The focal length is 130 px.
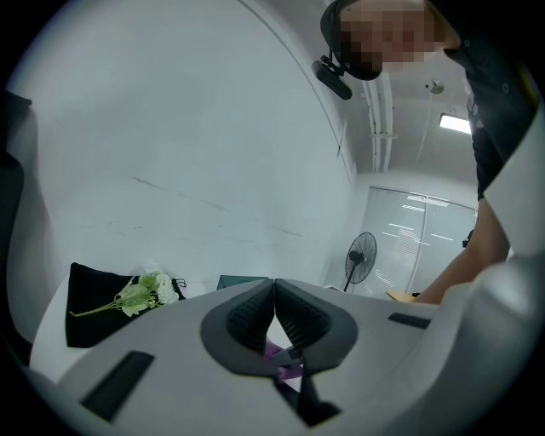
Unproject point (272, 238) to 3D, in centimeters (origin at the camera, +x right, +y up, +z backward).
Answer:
(0.4, -11.5, -71.9)

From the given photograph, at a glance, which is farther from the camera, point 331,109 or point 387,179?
point 387,179

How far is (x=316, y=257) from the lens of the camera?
1330 millimetres

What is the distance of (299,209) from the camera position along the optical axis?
86.9 cm

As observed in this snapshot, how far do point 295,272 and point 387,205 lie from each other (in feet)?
7.216

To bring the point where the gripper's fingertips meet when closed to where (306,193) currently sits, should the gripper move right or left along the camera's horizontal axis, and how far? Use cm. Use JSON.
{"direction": "right", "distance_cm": 23.5}

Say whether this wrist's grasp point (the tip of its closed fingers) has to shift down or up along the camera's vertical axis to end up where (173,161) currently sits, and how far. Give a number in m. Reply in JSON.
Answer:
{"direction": "up", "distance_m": 0.225}

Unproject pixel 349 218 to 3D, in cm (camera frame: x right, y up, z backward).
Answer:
(146.3, -1.1, -221.7)

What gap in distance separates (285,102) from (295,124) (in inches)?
5.75

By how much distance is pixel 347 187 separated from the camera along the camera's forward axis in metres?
1.823

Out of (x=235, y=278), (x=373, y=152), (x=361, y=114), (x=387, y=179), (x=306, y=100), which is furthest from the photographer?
(x=387, y=179)

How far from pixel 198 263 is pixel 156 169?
35.5 centimetres

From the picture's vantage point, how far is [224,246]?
50.5 centimetres

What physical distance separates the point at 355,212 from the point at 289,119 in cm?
217.7

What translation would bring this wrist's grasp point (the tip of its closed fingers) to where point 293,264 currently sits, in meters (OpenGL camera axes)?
(0.158, -0.313, -0.857)

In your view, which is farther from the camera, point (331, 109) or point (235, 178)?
point (331, 109)

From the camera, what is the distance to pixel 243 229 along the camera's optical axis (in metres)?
0.561

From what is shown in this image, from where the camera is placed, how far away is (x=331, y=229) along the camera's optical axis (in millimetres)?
1539

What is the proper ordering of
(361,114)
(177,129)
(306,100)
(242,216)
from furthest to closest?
1. (361,114)
2. (306,100)
3. (242,216)
4. (177,129)

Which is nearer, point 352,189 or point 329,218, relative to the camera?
point 329,218

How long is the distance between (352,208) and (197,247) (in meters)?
2.561

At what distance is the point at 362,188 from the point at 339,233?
43.59 inches

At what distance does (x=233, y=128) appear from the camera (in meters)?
0.428

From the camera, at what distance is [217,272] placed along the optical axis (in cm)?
49.8

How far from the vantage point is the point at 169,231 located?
34.4 cm

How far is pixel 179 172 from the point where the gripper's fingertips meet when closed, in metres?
0.421

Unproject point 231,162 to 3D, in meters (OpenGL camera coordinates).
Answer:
(-0.157, 0.213, -0.456)
